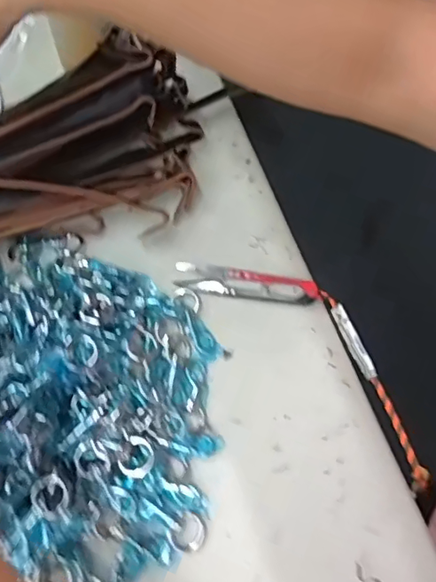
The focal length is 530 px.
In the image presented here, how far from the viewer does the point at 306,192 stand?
51.68 inches

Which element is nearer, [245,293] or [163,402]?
[163,402]

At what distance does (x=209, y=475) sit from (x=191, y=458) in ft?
0.051

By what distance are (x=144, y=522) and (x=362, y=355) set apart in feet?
0.590

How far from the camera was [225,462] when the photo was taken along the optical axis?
0.350 m

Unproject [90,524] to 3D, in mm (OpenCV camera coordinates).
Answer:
(-78, 144, 335)

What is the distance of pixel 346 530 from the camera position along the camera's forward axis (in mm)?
329

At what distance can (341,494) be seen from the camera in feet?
1.107

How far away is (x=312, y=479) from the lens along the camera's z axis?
1.125ft

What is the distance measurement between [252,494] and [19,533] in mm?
141

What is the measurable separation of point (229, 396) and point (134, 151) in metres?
0.216

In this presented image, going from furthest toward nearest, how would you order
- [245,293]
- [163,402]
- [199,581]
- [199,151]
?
[199,151]
[245,293]
[163,402]
[199,581]

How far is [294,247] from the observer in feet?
1.335

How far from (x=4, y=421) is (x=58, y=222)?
0.507ft

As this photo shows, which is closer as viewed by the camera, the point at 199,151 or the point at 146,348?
the point at 146,348

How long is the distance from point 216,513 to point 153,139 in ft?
0.931

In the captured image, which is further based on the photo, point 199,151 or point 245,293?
point 199,151

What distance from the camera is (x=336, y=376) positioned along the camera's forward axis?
1.200ft

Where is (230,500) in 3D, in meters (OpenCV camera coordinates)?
(0.009, 0.133, 0.341)

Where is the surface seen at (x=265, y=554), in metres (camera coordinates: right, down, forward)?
(0.030, 0.161, 0.327)

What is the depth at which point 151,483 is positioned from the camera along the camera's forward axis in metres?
0.339

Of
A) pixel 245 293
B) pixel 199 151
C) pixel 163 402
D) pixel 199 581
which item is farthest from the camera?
pixel 199 151

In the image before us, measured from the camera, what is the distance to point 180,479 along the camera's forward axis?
0.344m
